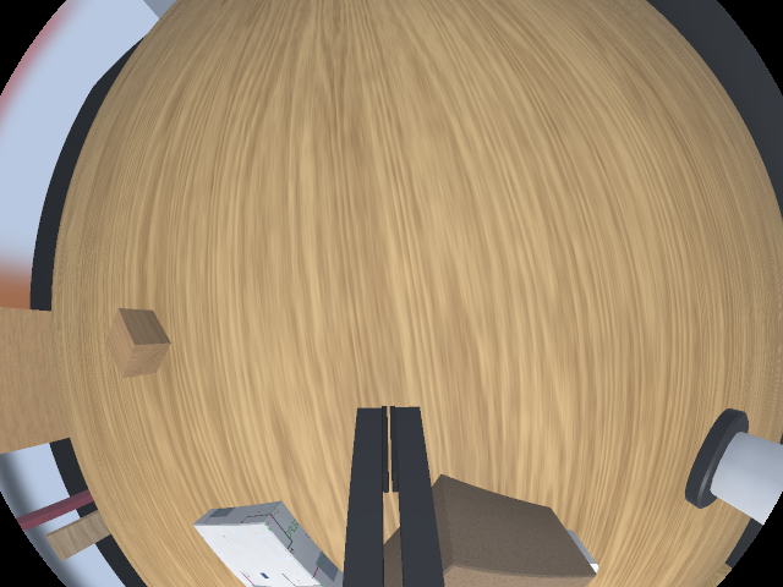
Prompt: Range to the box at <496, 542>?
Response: 0.064 metres

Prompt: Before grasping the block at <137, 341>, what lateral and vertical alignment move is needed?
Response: left 0.137 metres and up 0.012 metres

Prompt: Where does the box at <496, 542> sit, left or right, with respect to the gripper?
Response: right

